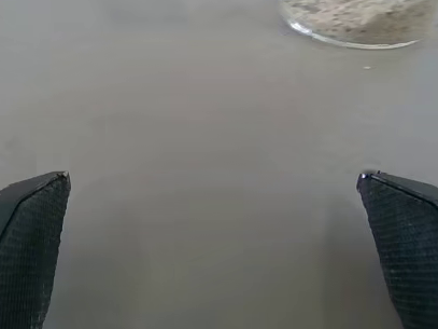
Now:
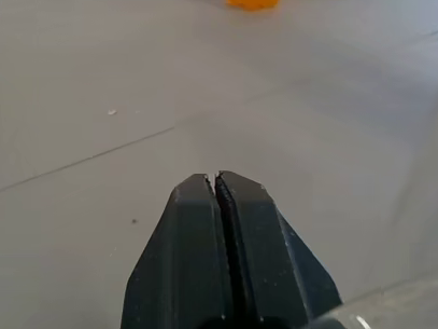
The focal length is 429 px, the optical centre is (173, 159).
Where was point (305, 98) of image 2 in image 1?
out of view
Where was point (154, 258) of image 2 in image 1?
on the gripper
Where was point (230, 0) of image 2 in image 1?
out of view
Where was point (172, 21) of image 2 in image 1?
out of view
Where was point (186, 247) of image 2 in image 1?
on the gripper
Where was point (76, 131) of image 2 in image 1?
out of view
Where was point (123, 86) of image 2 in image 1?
out of view
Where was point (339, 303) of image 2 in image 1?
on the gripper
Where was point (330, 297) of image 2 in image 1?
on the gripper
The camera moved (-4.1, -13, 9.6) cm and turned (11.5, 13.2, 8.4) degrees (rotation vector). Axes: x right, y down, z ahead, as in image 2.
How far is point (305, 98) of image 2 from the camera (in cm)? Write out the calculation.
Same point in image 1: out of view, so can't triangulate
Depth ≈ 28.3 cm
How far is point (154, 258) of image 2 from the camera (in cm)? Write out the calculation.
Same point in image 1: it moves with the camera, so can't triangulate
Depth ≈ 6.7 cm
